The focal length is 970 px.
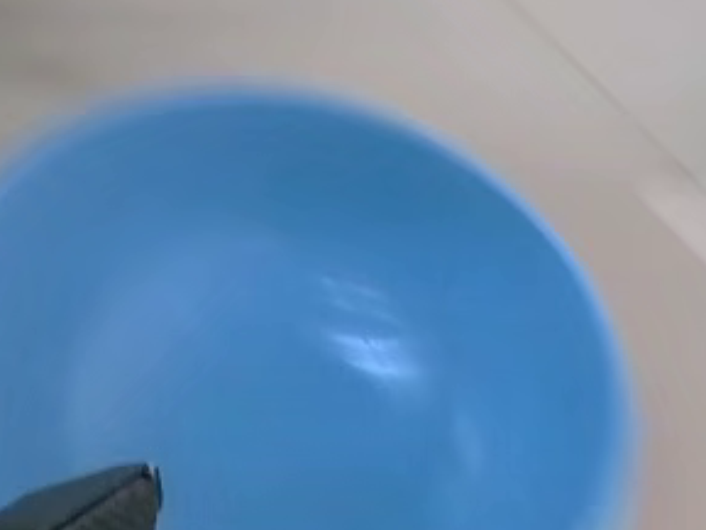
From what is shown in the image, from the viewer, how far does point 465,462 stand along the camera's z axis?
232 millimetres

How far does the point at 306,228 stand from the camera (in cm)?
26.4

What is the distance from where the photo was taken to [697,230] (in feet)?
1.251

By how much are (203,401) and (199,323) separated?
2.2cm

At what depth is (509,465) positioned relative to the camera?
0.226m

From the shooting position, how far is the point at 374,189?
261 millimetres

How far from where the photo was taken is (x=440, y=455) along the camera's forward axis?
23.6 cm

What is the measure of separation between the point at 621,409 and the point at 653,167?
21.5 centimetres

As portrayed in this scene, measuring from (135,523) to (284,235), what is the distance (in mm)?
174

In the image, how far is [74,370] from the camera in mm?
231

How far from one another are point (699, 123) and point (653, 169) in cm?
5.6

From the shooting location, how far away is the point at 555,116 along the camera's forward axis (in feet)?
1.399

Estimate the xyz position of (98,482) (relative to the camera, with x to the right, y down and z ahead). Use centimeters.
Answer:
(-2.4, 2.1, 9.1)

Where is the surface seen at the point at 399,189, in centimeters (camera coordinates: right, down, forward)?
(1.2, -1.9, 26.0)

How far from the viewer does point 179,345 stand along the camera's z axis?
0.811 feet

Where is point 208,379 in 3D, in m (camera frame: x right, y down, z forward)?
(-0.036, 0.029, 0.245)
